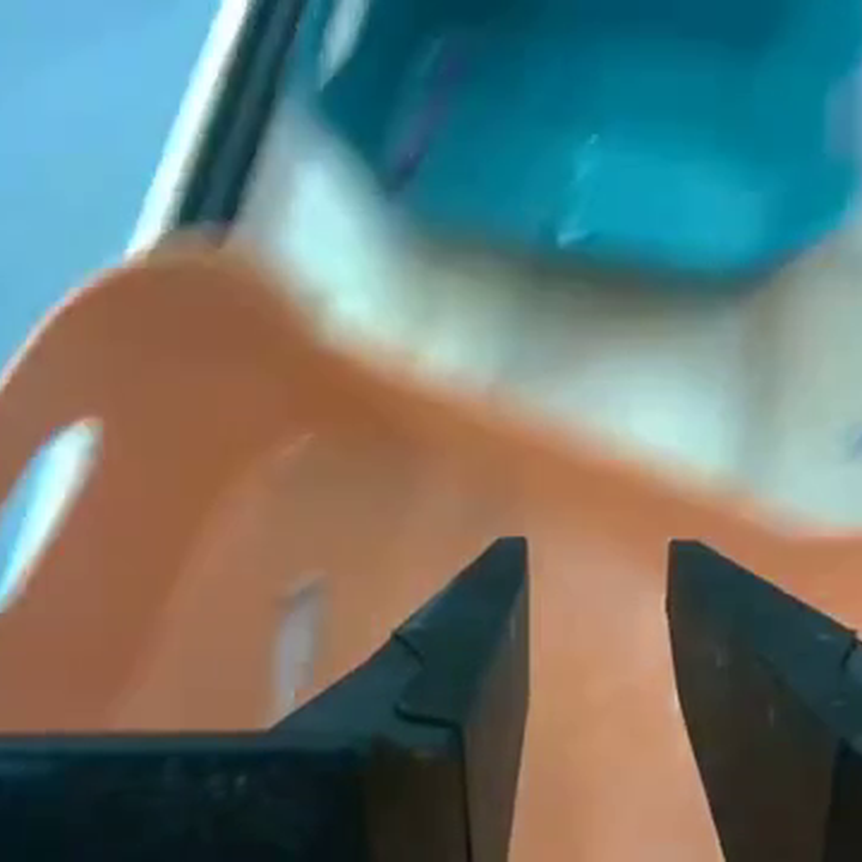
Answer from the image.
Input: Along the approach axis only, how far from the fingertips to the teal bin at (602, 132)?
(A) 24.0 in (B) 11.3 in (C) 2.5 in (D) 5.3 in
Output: (B) 11.3 in
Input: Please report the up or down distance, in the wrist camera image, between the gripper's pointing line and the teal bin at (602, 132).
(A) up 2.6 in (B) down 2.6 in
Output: (A) up 2.6 in
